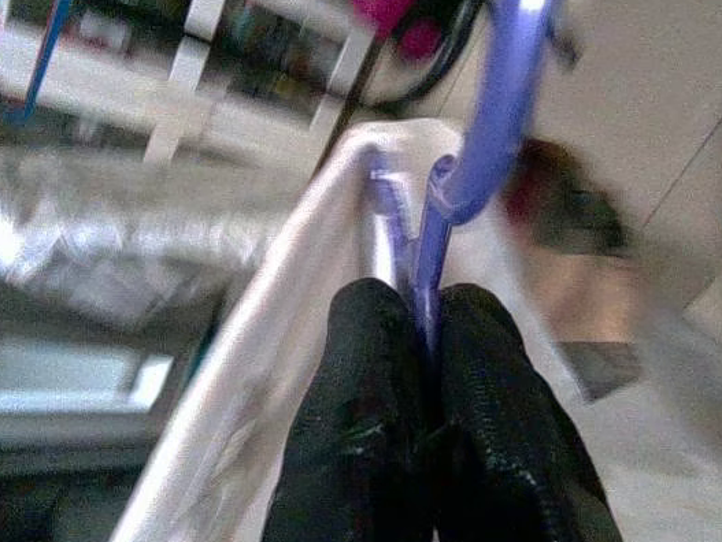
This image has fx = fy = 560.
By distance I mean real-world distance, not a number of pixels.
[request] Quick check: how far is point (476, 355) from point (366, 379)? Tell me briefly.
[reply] The distance is about 1.5 cm.
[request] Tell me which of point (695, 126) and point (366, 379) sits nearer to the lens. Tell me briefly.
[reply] I'd say point (366, 379).
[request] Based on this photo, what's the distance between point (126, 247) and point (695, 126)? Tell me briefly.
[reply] 71.1 cm or so.
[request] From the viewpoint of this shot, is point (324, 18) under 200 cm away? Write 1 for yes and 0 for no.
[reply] 1
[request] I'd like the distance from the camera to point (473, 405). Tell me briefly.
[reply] I'd estimate 6.5 cm.
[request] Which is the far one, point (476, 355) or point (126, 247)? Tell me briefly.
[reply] Point (126, 247) is deeper.
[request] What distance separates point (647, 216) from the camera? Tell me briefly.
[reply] Maybe 75.5 cm.
